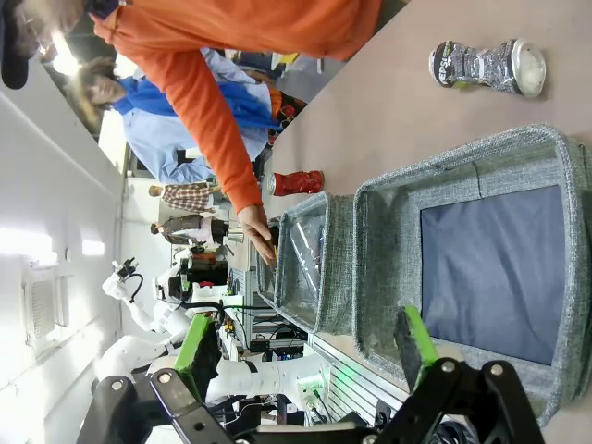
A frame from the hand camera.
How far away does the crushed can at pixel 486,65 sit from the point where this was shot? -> Approx. 26 cm.
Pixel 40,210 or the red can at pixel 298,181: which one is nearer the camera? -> The red can at pixel 298,181.
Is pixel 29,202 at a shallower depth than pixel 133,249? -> Yes.
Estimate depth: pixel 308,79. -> Approx. 281 cm.
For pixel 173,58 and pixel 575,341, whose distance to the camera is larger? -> Pixel 173,58.
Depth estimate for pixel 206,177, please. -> Approx. 139 cm.
